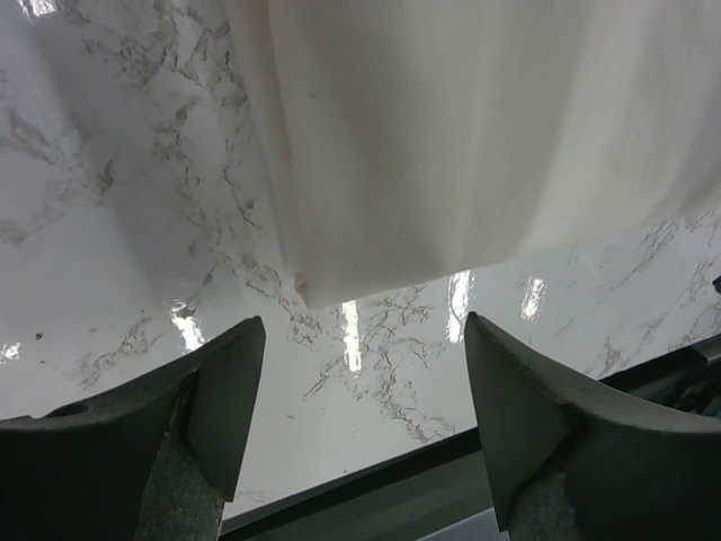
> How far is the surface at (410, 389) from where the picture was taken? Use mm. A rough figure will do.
Approx. 238 millimetres.
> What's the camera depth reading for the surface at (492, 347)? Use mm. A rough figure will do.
Approx. 115 millimetres.
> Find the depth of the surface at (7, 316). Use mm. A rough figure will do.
Approx. 134 millimetres.
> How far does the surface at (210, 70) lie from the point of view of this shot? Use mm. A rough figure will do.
Approx. 113 millimetres.
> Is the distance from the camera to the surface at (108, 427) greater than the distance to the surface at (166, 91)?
No.
